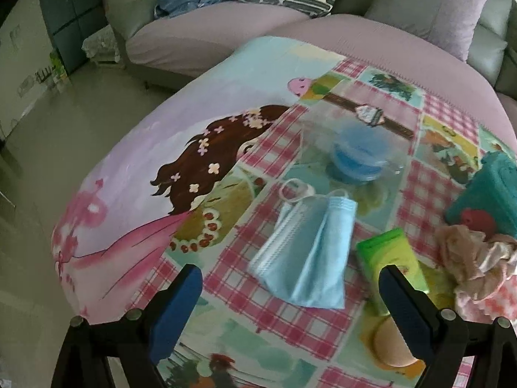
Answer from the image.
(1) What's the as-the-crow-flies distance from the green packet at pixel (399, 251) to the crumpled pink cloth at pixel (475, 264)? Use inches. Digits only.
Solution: 3.0
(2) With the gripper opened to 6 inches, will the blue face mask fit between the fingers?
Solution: Yep
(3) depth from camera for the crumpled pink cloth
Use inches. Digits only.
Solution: 5.5
